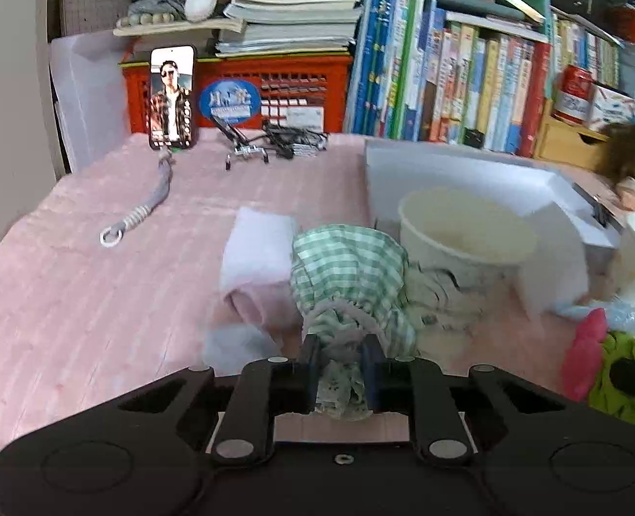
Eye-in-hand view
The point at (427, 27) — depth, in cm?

49.0

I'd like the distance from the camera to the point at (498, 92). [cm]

55.9

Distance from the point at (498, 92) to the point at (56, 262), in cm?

71.0

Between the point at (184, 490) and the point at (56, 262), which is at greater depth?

point at (56, 262)

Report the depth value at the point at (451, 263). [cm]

15.7

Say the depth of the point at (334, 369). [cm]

12.7

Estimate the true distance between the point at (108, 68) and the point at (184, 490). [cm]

61.8

